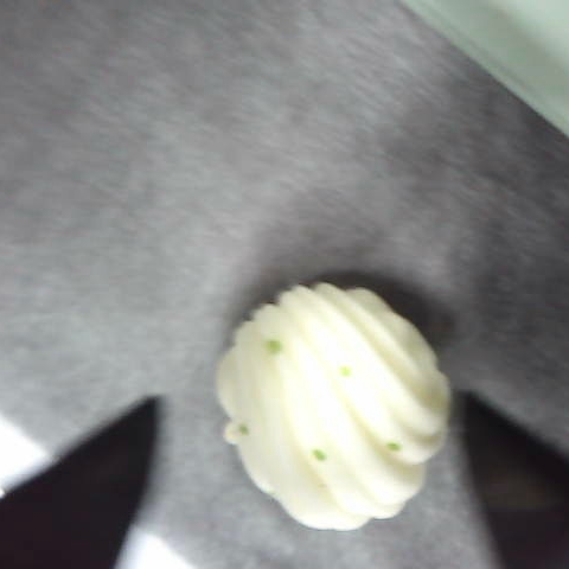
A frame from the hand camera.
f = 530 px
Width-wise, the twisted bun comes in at 5.7cm.
